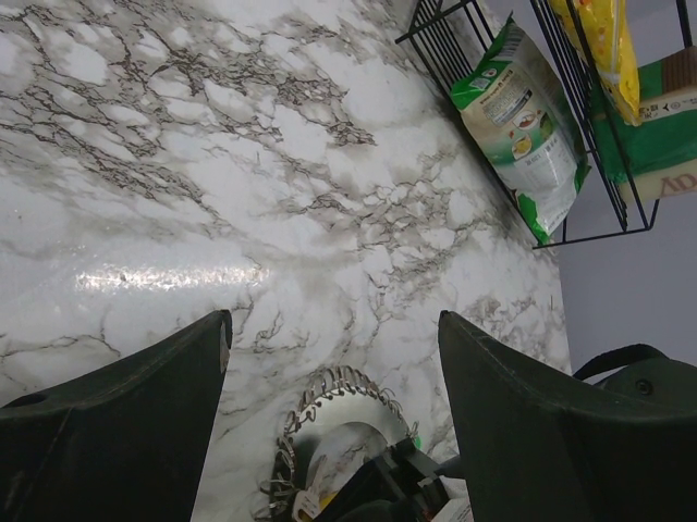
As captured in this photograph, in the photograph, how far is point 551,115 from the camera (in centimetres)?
52.4

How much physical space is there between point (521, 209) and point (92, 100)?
1.721 feet

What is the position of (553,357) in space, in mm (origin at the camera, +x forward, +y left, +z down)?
(737, -352, 159)

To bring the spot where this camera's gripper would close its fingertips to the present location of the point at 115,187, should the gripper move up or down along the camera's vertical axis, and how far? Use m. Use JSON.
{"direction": "up", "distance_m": 0.062}

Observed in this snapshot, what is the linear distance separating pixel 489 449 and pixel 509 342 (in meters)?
0.545

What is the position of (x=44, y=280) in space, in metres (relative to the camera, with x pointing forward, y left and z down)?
(0.204, 0.148, 0.007)

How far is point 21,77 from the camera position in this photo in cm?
20.7

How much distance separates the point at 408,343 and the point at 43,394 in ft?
1.201

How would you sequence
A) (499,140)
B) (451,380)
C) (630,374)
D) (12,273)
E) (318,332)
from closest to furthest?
(451,380)
(630,374)
(12,273)
(318,332)
(499,140)

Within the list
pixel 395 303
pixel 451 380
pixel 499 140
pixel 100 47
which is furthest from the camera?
pixel 499 140

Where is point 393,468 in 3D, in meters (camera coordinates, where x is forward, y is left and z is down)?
(0.251, -0.025, 0.120)

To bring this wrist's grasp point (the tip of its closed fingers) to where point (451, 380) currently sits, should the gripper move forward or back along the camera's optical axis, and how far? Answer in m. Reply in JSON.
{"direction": "back", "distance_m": 0.019}

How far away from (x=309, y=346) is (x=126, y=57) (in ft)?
0.732

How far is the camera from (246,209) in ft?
0.975

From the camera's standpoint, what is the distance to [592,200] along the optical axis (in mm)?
822

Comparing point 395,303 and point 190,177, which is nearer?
point 190,177

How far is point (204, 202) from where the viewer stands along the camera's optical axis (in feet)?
0.896

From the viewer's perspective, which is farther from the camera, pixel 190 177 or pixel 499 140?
pixel 499 140

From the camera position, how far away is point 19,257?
0.197 m

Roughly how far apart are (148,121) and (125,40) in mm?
48

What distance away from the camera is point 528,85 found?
50.6 cm

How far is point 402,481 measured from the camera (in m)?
0.241

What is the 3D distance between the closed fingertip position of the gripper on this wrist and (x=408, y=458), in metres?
0.147

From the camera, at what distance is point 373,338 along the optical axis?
38.1cm

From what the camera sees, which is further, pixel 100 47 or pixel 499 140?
pixel 499 140

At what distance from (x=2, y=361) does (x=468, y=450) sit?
20.2 centimetres

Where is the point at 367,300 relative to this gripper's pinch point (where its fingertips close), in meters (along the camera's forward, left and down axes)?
(0.233, -0.021, 0.012)
